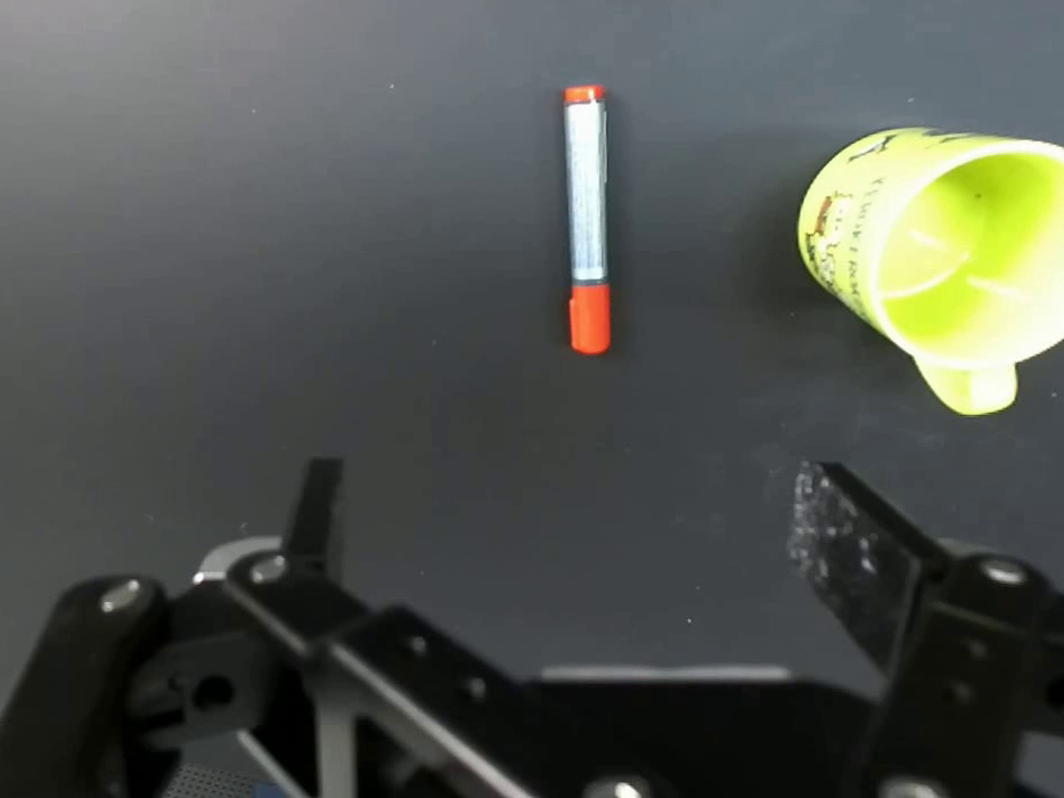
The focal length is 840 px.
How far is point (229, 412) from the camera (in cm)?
48.0
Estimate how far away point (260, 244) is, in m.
0.443
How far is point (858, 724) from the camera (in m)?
0.088
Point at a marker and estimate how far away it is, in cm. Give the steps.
Pixel: (582, 95)
Endpoints: (584, 85), (590, 353)
Span in pixels = √((590 − 584)² + (353 − 85)²) = 268 px
True span ≈ 12.8 cm
Distance from the camera = focal length × true span / span in pixels = 840 × 12.8 / 268 = 40.1 cm
